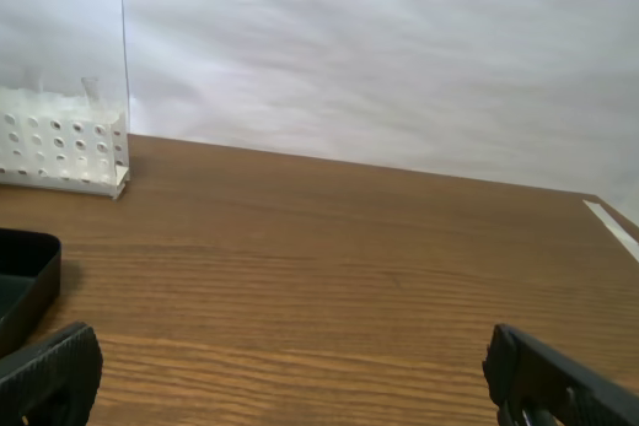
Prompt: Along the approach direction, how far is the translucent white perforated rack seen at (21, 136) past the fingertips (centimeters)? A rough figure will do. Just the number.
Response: 31

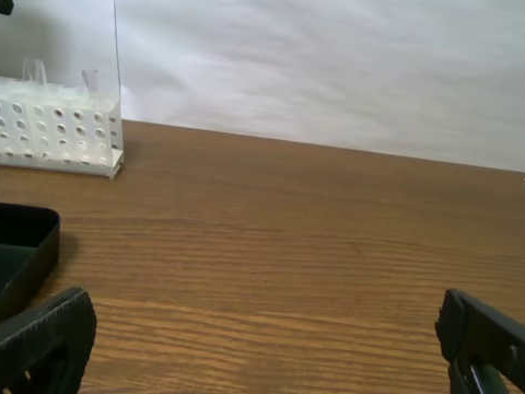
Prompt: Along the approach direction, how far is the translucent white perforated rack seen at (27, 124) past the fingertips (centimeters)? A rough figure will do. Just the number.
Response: 31

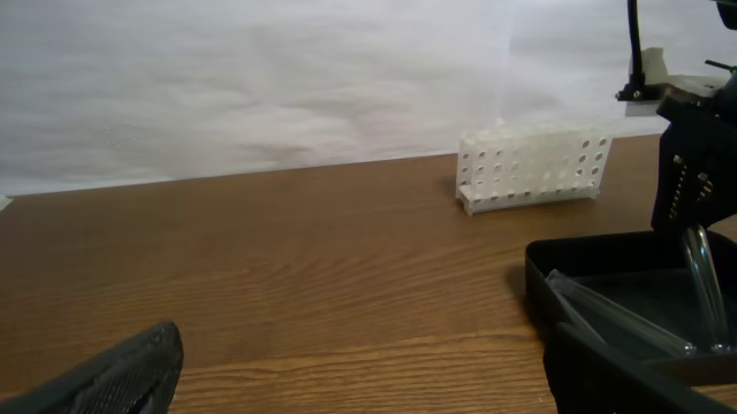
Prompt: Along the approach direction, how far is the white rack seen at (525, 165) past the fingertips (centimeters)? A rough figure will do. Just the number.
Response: 36

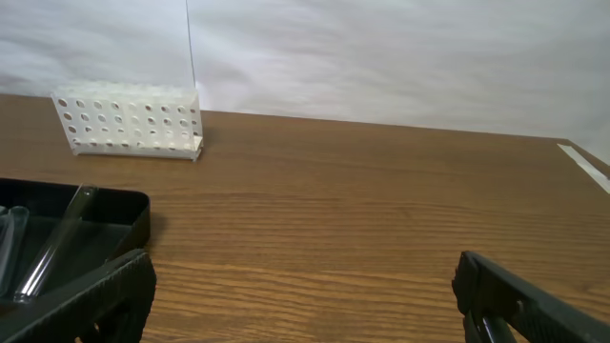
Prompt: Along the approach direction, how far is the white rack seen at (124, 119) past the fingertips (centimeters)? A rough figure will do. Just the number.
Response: 32

